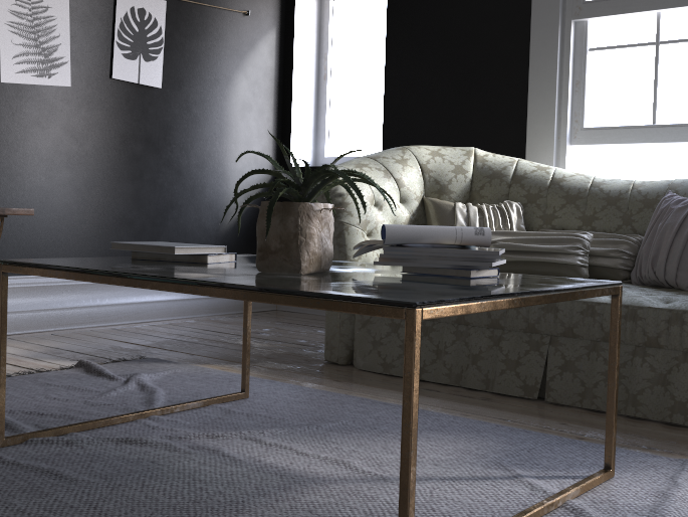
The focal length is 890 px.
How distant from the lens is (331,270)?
2627mm

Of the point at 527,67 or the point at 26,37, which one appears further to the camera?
the point at 527,67

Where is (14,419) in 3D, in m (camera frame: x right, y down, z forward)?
(-1.10, 0.54, 2.94)

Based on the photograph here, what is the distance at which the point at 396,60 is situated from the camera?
6.09 m

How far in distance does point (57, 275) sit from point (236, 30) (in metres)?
4.21

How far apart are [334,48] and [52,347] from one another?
341 centimetres

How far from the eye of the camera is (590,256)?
435cm

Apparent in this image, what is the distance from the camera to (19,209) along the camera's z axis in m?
4.04

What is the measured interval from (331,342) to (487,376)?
856 mm

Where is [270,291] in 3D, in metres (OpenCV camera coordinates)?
(-0.16, 0.07, 1.93)

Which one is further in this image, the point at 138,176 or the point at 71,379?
the point at 138,176

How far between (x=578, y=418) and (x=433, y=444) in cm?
77

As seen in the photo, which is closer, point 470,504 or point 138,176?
point 470,504

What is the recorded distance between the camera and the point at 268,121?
21.6 feet

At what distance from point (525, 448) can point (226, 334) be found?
2716 millimetres

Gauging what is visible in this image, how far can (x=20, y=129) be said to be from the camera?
4915 mm

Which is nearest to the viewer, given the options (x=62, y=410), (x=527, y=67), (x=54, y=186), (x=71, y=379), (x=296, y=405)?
(x=62, y=410)

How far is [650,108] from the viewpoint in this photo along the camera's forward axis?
199 inches

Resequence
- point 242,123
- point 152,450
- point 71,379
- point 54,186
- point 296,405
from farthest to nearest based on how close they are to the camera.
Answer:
point 242,123
point 54,186
point 71,379
point 296,405
point 152,450

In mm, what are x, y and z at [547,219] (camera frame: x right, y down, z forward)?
(1052, -201, 4680)

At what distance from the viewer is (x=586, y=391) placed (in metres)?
3.57

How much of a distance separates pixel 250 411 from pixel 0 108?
2.62 metres

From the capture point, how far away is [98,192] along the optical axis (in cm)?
538
